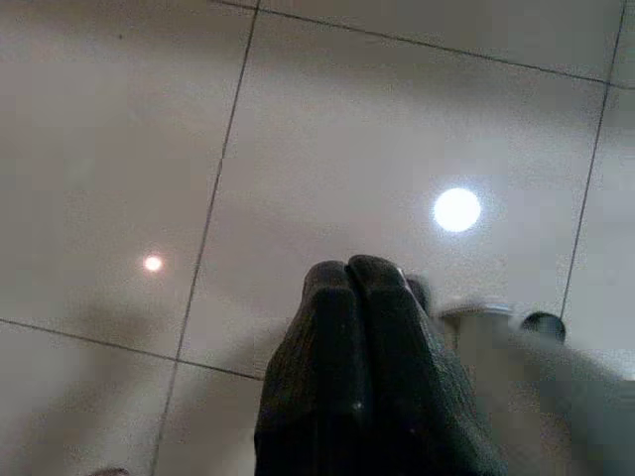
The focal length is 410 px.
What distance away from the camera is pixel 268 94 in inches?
23.77

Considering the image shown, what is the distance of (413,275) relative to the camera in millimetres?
610

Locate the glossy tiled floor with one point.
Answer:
(326, 128)

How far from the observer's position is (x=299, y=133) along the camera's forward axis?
1.990ft

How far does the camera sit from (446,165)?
2.010 feet

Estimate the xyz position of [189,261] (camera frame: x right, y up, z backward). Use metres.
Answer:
(-0.196, -0.036, -0.601)

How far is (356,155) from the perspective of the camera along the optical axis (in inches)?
23.91

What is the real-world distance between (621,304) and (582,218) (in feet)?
0.490

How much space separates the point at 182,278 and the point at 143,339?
111 millimetres

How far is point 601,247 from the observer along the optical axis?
62.7 cm

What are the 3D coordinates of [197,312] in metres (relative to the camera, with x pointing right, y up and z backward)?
(-0.184, -0.114, -0.606)

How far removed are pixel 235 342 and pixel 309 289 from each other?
0.559 meters

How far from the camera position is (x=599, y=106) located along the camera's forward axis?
2.046 ft

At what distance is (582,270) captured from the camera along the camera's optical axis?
2.058ft

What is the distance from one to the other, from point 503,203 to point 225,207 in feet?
1.386
